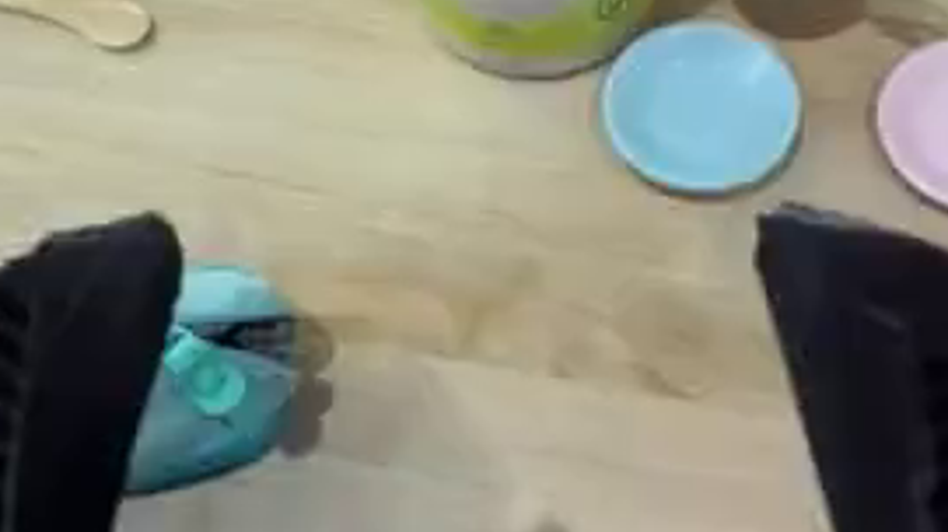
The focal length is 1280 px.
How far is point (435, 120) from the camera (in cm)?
55.0
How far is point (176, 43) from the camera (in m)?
0.581
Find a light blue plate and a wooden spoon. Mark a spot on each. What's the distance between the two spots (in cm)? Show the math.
Light blue plate: at (697, 96), depth ≈ 52.9 cm
Wooden spoon: at (106, 22), depth ≈ 58.7 cm
Difference in the image plane ≈ 26.3 cm
Depth difference = 58.7 − 52.9 = 5.8 cm
Distance = √(difference in the image plane² + depth difference²) = √(26.3² + 5.8²) = 26.9 cm
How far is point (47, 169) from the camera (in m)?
0.558
